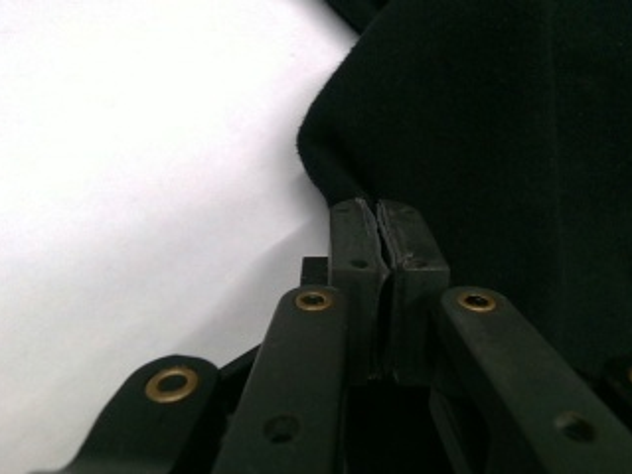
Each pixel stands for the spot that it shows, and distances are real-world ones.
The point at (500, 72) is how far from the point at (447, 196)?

roughly 1.5 inches

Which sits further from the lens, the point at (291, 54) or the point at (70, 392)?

the point at (291, 54)

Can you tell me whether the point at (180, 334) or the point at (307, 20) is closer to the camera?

The point at (180, 334) is nearer the lens.

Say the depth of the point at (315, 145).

4.5 inches or so.

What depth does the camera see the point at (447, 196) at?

Depth: 4.7 inches.

